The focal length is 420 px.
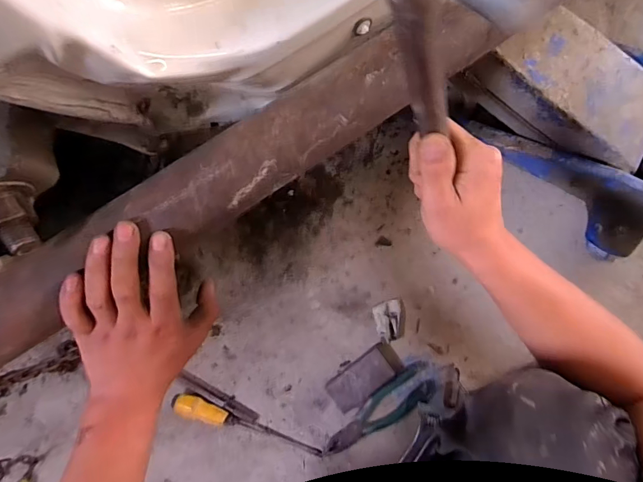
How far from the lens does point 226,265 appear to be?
0.748 meters

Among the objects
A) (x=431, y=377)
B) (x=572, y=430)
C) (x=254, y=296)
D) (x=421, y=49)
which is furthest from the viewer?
(x=254, y=296)

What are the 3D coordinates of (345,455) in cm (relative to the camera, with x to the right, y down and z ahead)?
(4.1, 35.4, 68.3)

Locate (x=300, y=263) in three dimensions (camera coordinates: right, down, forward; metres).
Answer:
(-0.035, 0.039, 0.726)

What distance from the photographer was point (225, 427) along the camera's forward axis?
2.336 ft

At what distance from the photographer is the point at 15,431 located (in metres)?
0.759

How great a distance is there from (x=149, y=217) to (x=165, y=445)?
0.552 meters

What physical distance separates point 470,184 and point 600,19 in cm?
66.5

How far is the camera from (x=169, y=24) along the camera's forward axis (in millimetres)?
276

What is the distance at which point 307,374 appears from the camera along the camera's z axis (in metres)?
0.707

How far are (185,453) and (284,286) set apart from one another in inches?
12.49

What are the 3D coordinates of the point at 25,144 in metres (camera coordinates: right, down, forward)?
(-0.204, -0.067, 0.309)

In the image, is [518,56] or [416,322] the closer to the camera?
[518,56]

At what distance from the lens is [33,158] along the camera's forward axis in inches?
12.33

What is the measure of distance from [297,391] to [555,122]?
56.8 centimetres

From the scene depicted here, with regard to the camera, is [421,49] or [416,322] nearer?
[421,49]

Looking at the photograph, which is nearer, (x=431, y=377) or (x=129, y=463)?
(x=129, y=463)

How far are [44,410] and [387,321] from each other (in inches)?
24.01

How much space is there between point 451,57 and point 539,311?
0.755 feet

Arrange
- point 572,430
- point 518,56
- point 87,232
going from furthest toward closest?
point 518,56 → point 87,232 → point 572,430

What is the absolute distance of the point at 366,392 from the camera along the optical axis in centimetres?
66.7

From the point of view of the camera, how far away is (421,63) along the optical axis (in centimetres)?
22.0

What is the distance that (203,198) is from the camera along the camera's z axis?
0.329 m
